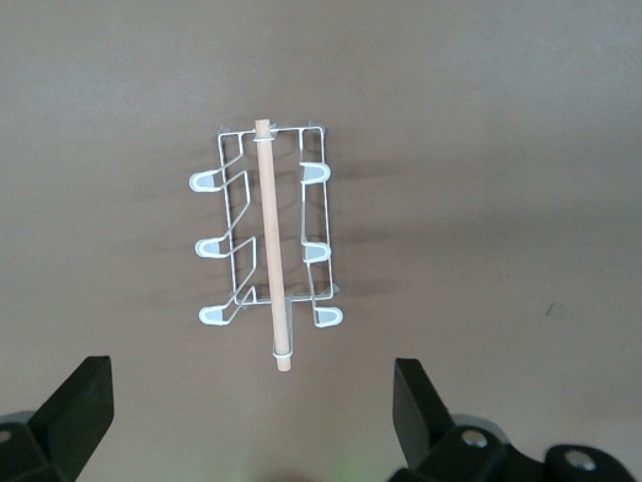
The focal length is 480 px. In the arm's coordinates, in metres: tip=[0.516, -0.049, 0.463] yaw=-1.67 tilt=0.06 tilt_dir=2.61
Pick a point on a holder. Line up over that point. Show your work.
Holder: at (267, 233)
Going straight down, the gripper lands at: (280, 228)
Offset right in the image: about -0.013 m
Offset up in the image: about -0.003 m
Image right, in the arm's axes = (cos(yaw), sin(yaw)) = (cos(-1.67), sin(-1.67)) = (-0.099, -0.995)
Image up, in the arm's axes = (-sin(yaw), cos(yaw)) = (0.995, -0.099)
Move = offset right * image right + offset up * image up = -0.013 * (-0.099, -0.995) + (-0.003) * (0.995, -0.099) = (-0.002, 0.013) m
Goal = tip + move = (0.516, -0.049) + (-0.002, 0.013) = (0.514, -0.036) m
Length of the move = sqrt((-0.002)^2 + 0.013^2) = 0.013 m
Lined up before moving (within 0.02 m)? 0.013 < 0.02, so yes
